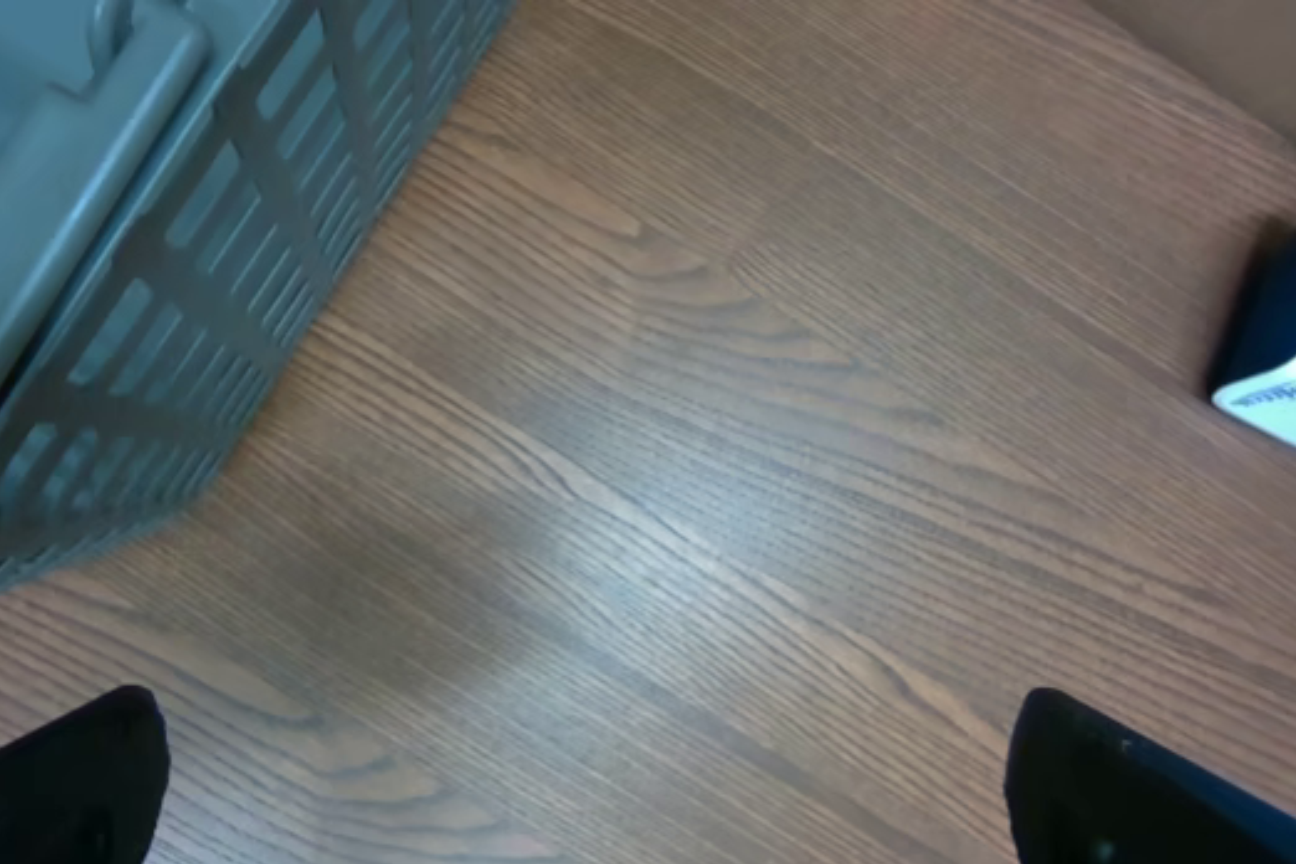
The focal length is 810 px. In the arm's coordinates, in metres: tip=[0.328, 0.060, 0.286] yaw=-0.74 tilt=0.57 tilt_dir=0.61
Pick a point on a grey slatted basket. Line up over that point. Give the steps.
Grey slatted basket: pixel (33, 373)
Spot straight below the gripper: (482, 581)
Error right in the picture ≈ -0.089 m
Error up in the picture ≈ 0.051 m
Picture right, in the arm's axes = (cos(yaw), sin(yaw)) = (cos(-0.74), sin(-0.74)) = (0.738, -0.674)
Picture up, in the arm's axes = (-sin(yaw), cos(yaw)) = (0.674, 0.738)
Move = error right × picture right + error up × picture up = -0.089 × (0.738, -0.674) + 0.051 × (0.674, 0.738) = (-0.031, 0.098) m
Target = tip + move = (0.328, 0.060) + (-0.031, 0.098) = (0.297, 0.158) m
Distance to move = √((-0.031)² + 0.098²) = 0.103 m
Lined up before moving (within 0.02 m)? 0.103 ≥ 0.02, so no
